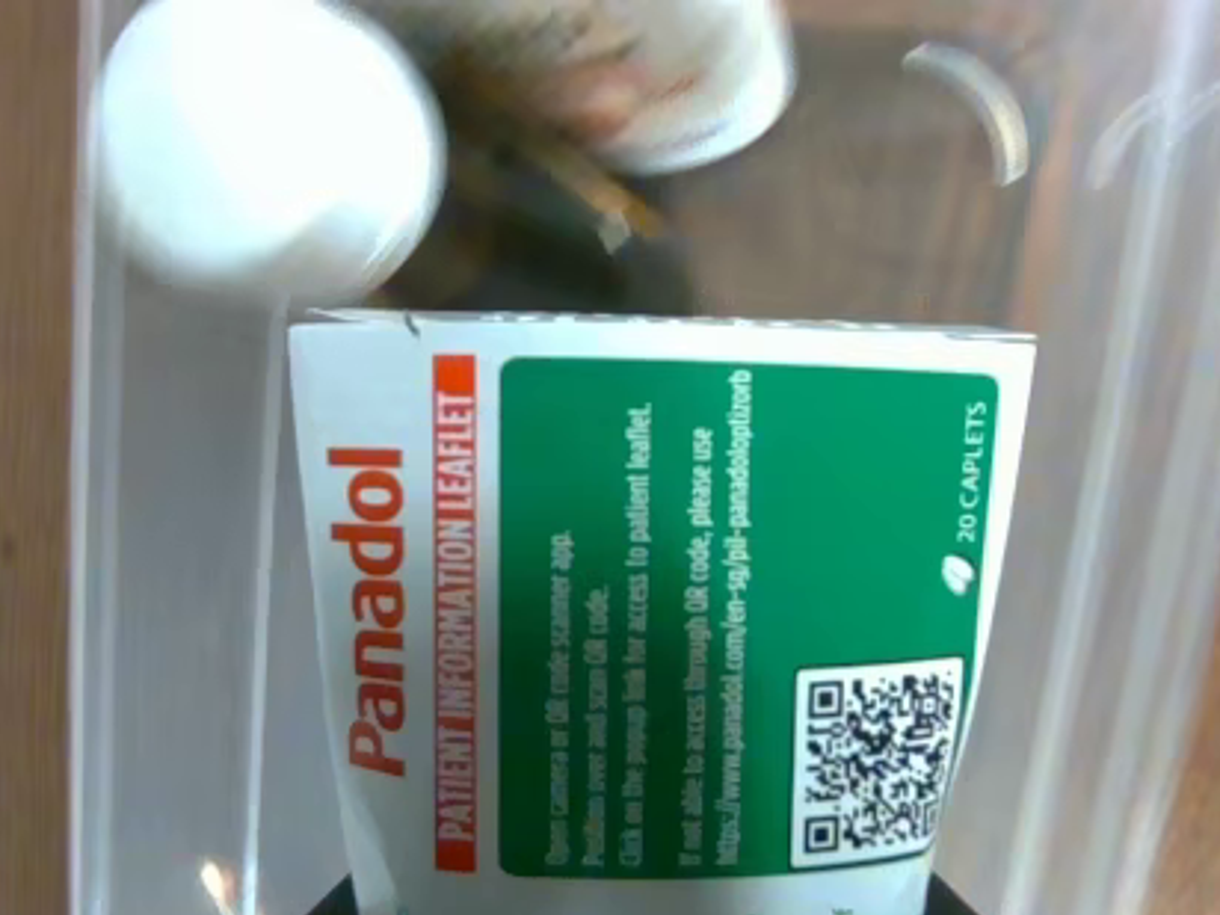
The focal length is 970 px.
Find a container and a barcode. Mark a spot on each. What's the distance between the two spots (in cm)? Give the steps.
Container: pixel (1123, 253), depth ~ 18.0 cm
Barcode: pixel (877, 712), depth ~ 6.5 cm
Gap in the image plane ~ 9.8 cm
Depth gap = 18.0 - 6.5 = 11.5 cm
Total distance = sqrt(gap in the image plane**2 + depth gap**2) = sqrt(9.8**2 + 11.5**2) = 15.1 cm
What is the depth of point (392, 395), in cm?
6.1
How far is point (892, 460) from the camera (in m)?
0.06
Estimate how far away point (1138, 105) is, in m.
0.17
